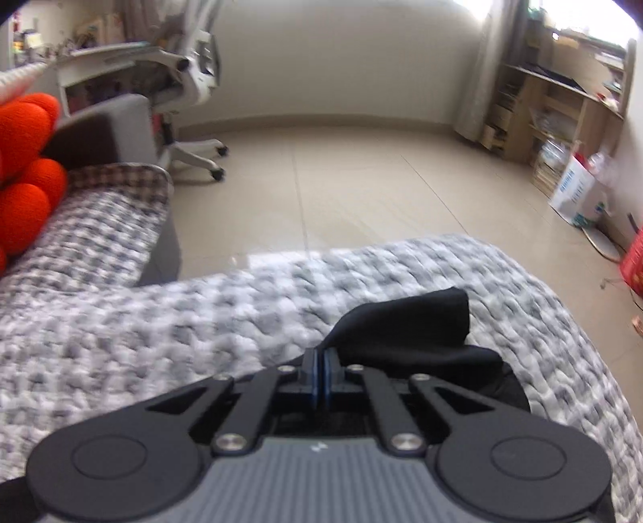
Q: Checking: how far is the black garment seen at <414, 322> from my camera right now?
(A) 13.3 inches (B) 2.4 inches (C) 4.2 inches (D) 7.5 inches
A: D
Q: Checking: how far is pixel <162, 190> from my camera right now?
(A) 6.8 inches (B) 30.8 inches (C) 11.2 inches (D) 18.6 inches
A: D
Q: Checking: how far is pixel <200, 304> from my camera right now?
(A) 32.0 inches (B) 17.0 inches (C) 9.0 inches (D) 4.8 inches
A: C
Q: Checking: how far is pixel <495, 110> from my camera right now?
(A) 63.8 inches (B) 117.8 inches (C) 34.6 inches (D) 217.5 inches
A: A
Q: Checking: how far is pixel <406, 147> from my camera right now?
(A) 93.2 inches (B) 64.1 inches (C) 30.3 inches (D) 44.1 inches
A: B
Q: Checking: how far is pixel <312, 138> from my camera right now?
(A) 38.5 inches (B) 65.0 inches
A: B
